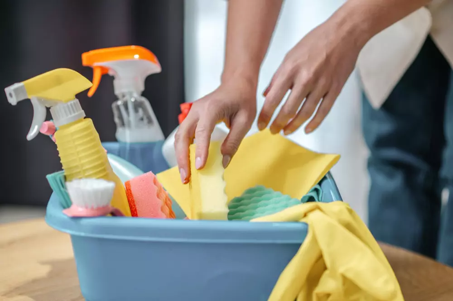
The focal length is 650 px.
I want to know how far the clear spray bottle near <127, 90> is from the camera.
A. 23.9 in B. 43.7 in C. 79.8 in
B.
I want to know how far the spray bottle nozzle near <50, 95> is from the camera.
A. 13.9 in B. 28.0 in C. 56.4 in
B.
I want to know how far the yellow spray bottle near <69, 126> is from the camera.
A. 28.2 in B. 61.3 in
A.
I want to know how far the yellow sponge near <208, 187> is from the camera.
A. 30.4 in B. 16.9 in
A.
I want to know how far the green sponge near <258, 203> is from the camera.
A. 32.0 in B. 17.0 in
A.
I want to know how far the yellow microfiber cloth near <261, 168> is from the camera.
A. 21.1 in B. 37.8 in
B.
